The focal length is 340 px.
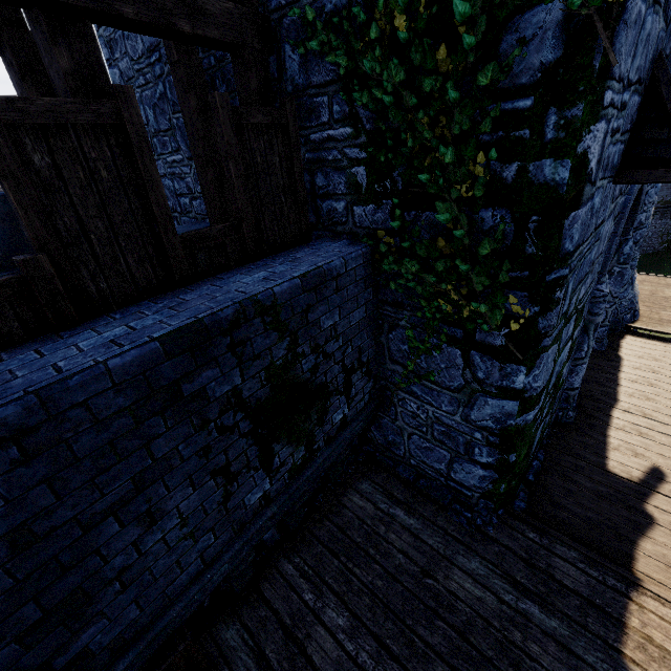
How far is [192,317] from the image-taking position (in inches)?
109

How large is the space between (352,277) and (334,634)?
4.31 metres

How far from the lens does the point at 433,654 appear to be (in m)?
3.77

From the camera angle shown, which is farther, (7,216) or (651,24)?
(7,216)

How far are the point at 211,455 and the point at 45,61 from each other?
3681mm

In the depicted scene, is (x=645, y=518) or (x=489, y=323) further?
(x=645, y=518)

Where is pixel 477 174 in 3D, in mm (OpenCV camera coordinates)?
(1381, -1565, 3262)

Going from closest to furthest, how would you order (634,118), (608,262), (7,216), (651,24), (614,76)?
(614,76) → (651,24) → (634,118) → (7,216) → (608,262)

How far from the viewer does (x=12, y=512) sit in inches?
78.8

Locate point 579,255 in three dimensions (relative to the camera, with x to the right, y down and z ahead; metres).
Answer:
(2.69, -0.88, 3.70)

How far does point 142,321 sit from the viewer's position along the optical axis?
277 cm

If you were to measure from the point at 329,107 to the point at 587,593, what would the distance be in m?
6.78

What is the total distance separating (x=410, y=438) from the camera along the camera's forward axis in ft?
18.3

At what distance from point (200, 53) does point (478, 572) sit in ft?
28.4

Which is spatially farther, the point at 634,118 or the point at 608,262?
the point at 608,262

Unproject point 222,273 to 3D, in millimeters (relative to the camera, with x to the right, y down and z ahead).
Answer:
(-1281, -709, 3814)

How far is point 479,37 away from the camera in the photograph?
9.13 feet

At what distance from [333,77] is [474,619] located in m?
6.63

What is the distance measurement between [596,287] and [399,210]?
420 centimetres

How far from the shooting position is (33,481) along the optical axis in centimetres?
205

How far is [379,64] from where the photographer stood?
3.27 meters

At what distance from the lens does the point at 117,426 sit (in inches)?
93.4

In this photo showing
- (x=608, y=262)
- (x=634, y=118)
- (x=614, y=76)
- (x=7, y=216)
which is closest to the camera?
(x=614, y=76)
